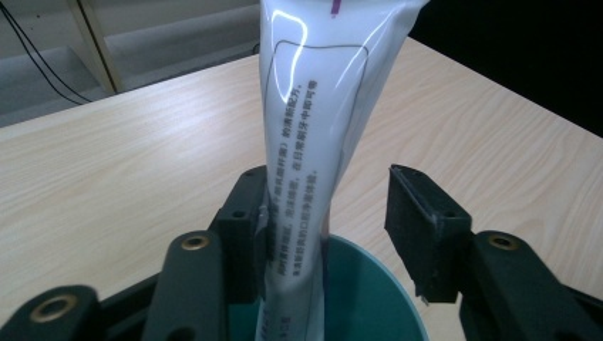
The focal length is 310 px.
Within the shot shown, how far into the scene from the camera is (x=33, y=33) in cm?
102.9

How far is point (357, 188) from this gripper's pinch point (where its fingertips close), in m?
0.164

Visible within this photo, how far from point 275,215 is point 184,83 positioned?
31.5 cm

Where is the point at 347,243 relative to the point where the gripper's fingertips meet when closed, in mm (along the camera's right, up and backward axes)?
(9, -22, -9)

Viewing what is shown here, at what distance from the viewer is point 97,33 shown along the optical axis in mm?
1165

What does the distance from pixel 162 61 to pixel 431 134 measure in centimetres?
154.1

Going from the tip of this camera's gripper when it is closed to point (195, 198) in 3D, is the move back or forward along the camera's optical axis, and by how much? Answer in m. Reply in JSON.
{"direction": "forward", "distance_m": 0.134}

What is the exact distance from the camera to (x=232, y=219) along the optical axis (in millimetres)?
71

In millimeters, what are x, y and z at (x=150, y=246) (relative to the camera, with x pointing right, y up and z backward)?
(-107, -54, -217)

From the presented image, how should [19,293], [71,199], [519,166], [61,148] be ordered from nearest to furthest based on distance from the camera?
[19,293], [71,199], [61,148], [519,166]

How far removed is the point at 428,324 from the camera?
202 mm

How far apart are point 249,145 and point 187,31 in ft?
5.697

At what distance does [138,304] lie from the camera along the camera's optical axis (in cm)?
6.3

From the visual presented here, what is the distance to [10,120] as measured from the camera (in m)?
1.163

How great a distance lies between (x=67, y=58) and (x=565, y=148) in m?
1.872

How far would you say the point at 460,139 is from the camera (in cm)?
33.1

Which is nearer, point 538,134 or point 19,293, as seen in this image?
point 19,293

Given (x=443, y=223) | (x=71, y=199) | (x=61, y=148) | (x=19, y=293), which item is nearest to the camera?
(x=443, y=223)

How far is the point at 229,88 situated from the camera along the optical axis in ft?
1.147

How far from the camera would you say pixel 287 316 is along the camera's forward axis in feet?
0.292

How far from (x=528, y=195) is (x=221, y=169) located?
286 mm

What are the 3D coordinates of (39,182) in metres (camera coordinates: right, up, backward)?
(-0.207, -0.009, -0.241)

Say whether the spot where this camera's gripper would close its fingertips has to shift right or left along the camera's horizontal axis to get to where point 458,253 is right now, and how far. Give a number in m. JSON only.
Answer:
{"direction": "right", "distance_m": 0.027}

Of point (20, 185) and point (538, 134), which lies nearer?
point (20, 185)

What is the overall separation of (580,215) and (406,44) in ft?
1.045

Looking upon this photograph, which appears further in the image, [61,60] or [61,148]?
[61,60]

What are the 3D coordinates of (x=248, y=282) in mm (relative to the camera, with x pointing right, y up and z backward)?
(-13, -27, -74)
